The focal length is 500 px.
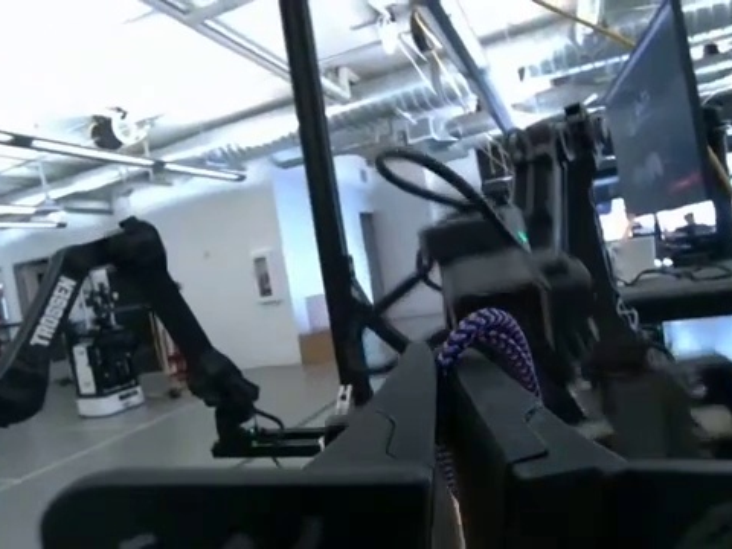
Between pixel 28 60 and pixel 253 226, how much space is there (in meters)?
2.358

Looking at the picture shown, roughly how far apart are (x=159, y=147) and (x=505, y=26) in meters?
3.553

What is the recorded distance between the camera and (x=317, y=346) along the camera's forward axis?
5.148m

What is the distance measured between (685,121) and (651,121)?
0.522ft

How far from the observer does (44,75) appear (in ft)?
12.680

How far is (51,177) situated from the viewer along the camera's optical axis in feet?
17.143

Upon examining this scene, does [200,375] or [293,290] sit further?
[293,290]

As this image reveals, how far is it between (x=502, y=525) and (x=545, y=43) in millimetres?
4810

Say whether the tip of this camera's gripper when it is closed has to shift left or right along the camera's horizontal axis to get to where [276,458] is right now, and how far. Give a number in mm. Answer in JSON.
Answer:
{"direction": "left", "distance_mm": 157}

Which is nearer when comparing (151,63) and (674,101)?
(674,101)

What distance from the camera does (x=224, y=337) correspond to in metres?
5.515

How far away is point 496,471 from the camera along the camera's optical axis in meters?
0.065

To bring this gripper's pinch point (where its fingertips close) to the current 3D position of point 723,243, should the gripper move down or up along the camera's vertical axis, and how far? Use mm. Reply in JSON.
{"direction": "up", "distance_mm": 98}

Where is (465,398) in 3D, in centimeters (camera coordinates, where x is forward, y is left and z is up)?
(8.0, -1.7, -2.0)

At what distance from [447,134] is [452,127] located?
9.6cm

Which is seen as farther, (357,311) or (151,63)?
(151,63)

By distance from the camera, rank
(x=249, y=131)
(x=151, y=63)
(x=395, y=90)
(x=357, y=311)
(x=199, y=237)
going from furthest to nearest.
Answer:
(x=199, y=237), (x=249, y=131), (x=395, y=90), (x=151, y=63), (x=357, y=311)

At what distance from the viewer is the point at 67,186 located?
528.2cm

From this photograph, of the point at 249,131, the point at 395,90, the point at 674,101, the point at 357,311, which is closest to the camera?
the point at 357,311

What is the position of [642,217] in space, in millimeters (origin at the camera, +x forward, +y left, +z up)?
(1196, -695, 143)

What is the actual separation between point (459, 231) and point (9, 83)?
4748 mm

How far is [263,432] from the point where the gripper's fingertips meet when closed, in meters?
0.797

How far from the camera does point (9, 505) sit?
2.932 m

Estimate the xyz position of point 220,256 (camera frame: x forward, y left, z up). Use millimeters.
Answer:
(5492, 1578, 190)

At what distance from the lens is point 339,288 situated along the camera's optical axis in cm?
72.4

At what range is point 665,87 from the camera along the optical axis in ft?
3.031

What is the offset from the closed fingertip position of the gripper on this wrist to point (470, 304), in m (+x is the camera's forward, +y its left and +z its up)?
(0.124, -0.033, 0.005)
